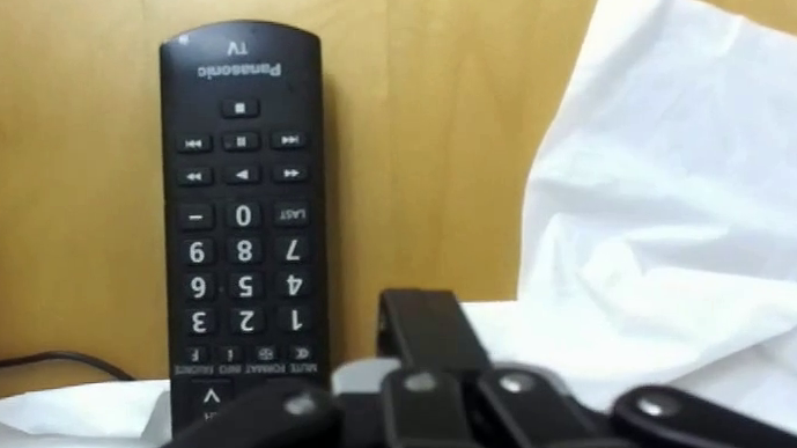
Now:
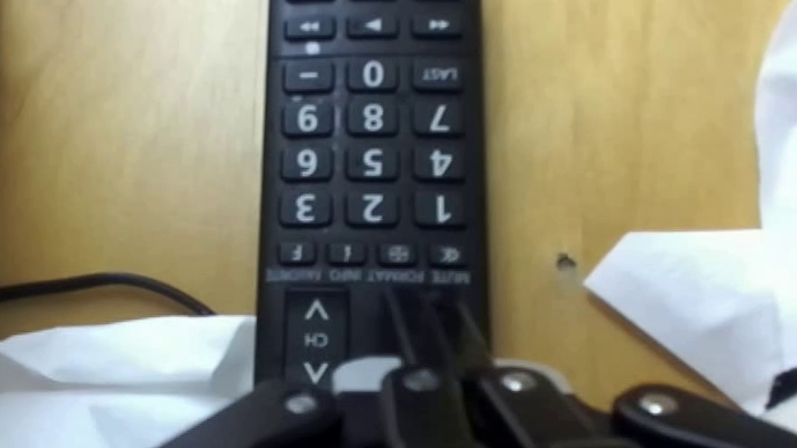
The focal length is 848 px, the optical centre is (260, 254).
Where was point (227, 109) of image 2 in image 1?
[130, 213]
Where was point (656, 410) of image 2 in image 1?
on the gripper
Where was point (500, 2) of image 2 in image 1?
[337, 126]
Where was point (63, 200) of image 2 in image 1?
[12, 293]
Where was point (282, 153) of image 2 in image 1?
[180, 280]
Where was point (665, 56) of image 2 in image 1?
[463, 159]
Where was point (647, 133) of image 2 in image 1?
[446, 224]
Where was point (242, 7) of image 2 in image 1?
[135, 124]
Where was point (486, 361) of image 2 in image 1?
on the gripper
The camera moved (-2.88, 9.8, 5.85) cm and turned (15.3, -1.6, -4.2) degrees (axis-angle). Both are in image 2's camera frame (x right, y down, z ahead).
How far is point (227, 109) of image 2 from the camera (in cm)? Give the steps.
In image 1: (130, 213)
Lens distortion: small
With the camera's turn undone = (130, 213) rotated by (-15.3, 1.6, 4.2) degrees = (147, 433)
Parallax in y = 433 - 109 = 324 px
Pixels from centre = 433 - 254 = 179 px
Depth = (focal length · move down - pixels from centre · move ahead) / parallax = (848 · 9.8 - 179 · 5.85) / 324 = (8310.4 - 1047.15) / 324 = 7263.25 / 324 = 22.4 cm
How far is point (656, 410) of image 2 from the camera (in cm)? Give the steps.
In image 1: it moves with the camera, so can't triangulate
Depth ≈ 11.8 cm
